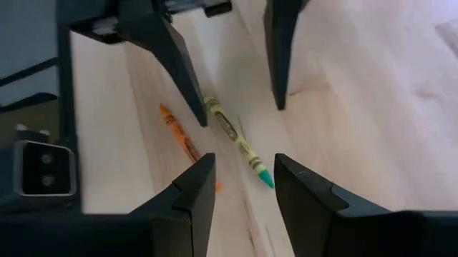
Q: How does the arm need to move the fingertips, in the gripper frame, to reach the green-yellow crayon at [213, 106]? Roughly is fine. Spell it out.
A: Twenty-three millimetres to the left, three millimetres up, ninety-three millimetres forward
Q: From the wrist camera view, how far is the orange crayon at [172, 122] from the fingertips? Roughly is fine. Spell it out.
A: One hundred eleven millimetres
